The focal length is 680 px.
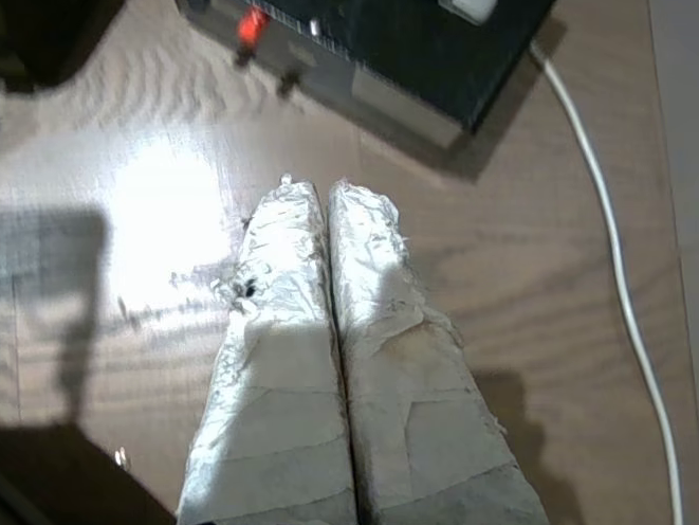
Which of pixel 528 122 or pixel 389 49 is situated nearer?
pixel 389 49

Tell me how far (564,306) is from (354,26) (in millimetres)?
325

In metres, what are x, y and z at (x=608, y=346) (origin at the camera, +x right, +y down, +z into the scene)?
(0.232, 0.077, 0.653)

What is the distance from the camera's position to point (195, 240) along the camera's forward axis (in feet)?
2.022

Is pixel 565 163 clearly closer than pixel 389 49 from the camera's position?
No

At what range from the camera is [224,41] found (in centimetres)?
61.4

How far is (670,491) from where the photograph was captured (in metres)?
0.654

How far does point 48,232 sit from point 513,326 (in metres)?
0.440

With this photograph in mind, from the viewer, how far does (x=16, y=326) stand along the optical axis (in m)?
0.594

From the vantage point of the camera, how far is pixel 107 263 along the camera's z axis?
0.607 meters

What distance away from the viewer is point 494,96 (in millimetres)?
499

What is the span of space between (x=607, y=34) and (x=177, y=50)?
0.410 meters

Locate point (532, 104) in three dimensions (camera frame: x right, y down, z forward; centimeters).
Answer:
(16.7, -14.8, 65.4)

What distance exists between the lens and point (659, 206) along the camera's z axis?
26.22 inches

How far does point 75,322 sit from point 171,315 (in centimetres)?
9.0

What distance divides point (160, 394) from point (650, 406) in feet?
1.479

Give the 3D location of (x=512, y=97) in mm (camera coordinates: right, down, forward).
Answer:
(149, -154, 653)

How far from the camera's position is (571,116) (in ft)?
2.157

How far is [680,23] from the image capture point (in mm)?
628

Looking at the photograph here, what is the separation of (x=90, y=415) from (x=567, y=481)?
0.438 metres
